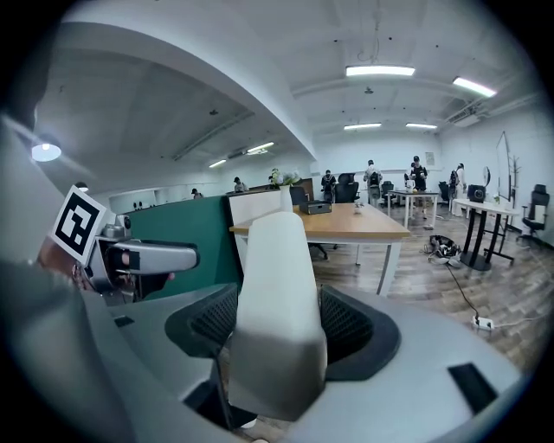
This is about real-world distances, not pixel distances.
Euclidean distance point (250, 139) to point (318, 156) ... 293.6 cm
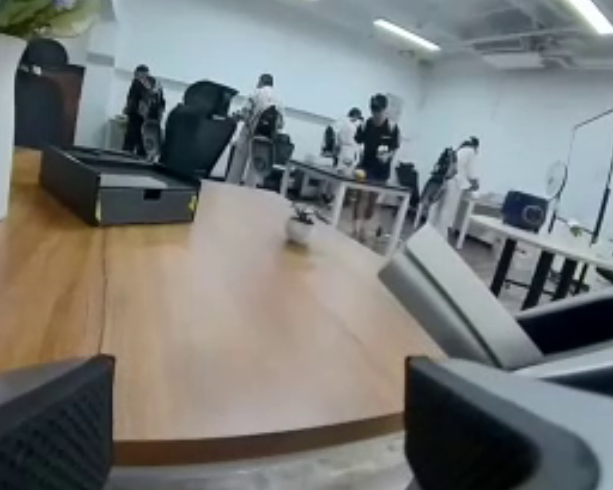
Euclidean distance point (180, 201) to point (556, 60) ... 580.2 cm
